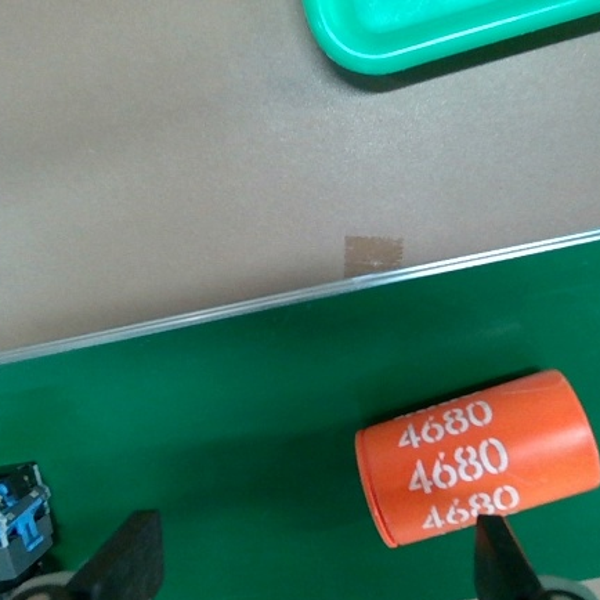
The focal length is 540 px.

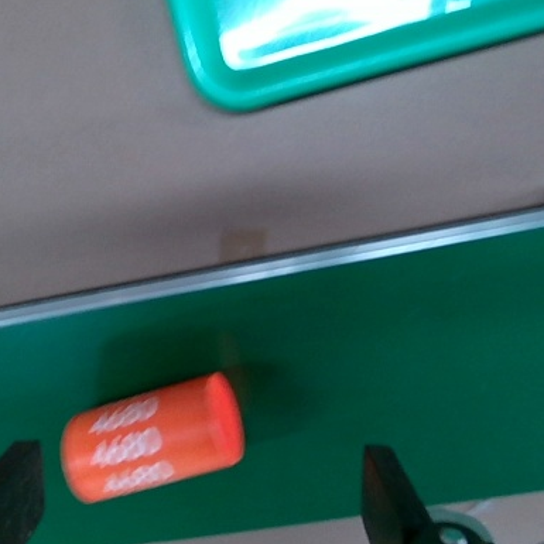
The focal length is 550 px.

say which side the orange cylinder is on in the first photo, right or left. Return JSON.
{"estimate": "right"}
